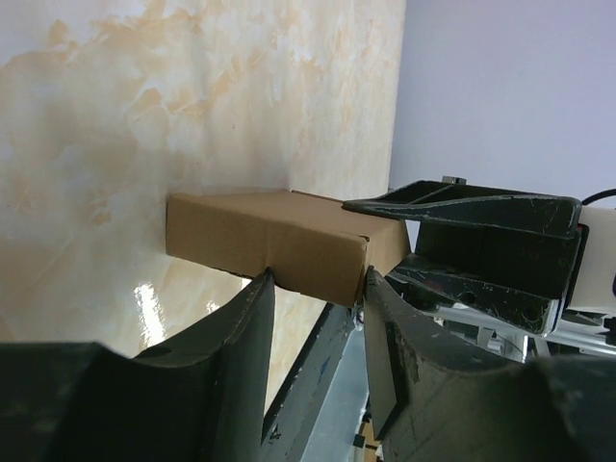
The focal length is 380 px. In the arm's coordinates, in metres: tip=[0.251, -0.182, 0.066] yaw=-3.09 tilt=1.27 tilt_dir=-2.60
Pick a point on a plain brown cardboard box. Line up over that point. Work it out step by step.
Plain brown cardboard box: at (320, 247)
Where the gripper would land: (184, 256)
Offset right in the image ~ -0.003 m
Offset up in the image ~ 0.015 m
Image right, in the arm's axes = (cos(yaw), sin(yaw)) = (cos(-3.09), sin(-3.09)) = (-0.999, -0.052)
Image up, in the arm's axes = (-sin(yaw), cos(yaw)) = (0.052, -0.999)
Move = offset right * image right + offset up * image up = -0.003 * (-0.999, -0.052) + 0.015 * (0.052, -0.999) = (0.004, -0.015) m
Goal = tip + move = (0.251, -0.182) + (0.004, -0.015) = (0.255, -0.197) m
Distance to move = sqrt(0.004**2 + (-0.015)**2) = 0.016 m
Lined up to begin with (within 0.02 m)? 0.016 < 0.02, so yes
